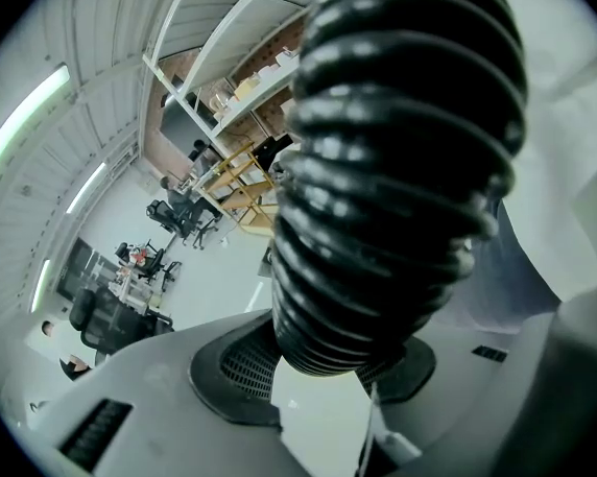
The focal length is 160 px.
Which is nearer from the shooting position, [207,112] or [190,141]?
[207,112]

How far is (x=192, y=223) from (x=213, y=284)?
4.137 ft

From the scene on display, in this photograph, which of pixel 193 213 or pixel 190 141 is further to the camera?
pixel 193 213

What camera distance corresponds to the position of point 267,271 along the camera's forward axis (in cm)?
72.5

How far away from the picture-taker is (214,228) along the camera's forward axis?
258.7 cm

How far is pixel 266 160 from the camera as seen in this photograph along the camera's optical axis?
3.633ft

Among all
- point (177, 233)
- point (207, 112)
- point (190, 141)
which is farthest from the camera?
point (177, 233)

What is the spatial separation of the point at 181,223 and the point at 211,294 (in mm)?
1496

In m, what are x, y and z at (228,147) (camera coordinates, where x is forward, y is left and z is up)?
(2.070, 1.070, 1.342)

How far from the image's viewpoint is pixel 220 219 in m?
2.797

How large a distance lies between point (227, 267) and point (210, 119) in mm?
1532

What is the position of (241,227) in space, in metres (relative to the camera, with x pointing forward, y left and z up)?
(1.693, 0.624, 0.123)

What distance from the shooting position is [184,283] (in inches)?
87.08

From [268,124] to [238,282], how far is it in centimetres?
169.9

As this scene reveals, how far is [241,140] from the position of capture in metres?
1.865

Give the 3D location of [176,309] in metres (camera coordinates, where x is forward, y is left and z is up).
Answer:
(1.903, 1.760, -1.032)

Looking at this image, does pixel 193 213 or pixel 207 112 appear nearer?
pixel 207 112

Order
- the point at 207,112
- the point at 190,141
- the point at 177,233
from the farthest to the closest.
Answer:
the point at 177,233 → the point at 190,141 → the point at 207,112

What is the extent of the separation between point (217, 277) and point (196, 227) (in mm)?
1398

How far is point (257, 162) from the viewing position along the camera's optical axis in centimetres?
111.3

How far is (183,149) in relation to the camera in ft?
6.083

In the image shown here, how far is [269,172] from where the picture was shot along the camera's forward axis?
142.4cm

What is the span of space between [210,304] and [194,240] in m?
1.887
